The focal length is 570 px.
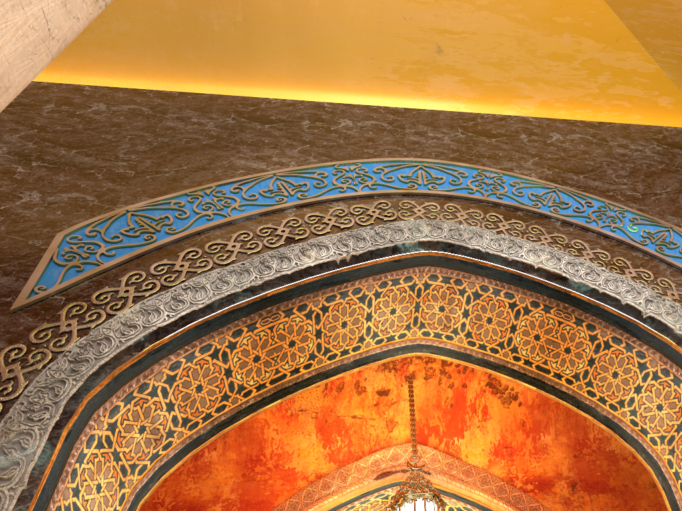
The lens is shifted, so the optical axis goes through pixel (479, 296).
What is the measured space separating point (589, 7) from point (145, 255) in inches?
181

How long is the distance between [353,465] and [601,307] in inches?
138

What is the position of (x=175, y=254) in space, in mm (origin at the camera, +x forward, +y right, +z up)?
(3651, -1950, 268)

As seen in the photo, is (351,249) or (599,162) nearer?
(351,249)

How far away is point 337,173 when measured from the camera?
4560 mm

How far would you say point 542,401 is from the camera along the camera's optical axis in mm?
6692

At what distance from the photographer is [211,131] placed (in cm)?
479

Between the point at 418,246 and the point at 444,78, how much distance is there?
2.46 metres

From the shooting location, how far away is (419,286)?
4.26m

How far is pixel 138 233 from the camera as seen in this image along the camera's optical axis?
12.2 feet

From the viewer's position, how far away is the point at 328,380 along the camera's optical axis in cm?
449

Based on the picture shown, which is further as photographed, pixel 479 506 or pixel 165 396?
pixel 479 506

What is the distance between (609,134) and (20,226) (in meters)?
4.96

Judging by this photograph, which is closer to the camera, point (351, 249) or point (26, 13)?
point (26, 13)

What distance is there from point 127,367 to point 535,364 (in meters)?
2.79

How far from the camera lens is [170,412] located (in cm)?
349

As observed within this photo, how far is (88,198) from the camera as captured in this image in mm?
3925

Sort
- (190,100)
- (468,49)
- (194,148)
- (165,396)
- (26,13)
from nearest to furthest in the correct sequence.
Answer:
(26,13), (165,396), (194,148), (190,100), (468,49)

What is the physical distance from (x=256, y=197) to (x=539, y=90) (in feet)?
10.4

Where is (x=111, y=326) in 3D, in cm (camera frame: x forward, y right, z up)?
(303, -195, -16)

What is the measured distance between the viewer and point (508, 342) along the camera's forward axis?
4.50 meters

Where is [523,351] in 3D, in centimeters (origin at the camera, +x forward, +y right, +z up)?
(451, 37, -44)

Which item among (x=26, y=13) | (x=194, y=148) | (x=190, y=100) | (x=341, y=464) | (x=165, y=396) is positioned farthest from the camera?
(x=341, y=464)
